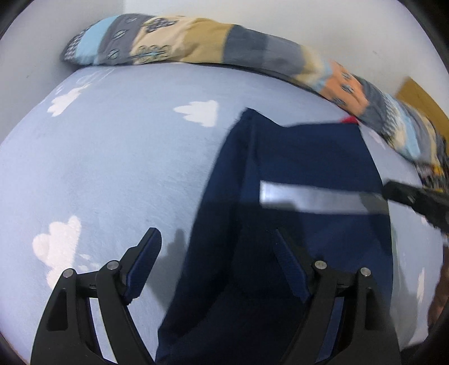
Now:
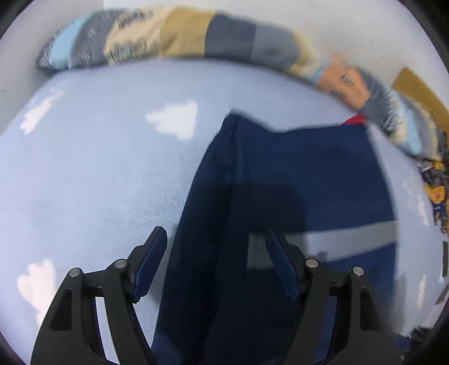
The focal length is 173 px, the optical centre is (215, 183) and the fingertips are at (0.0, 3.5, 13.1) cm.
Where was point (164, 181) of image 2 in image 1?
[188, 160]
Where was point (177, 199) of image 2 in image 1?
[200, 174]
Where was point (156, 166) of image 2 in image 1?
[180, 148]
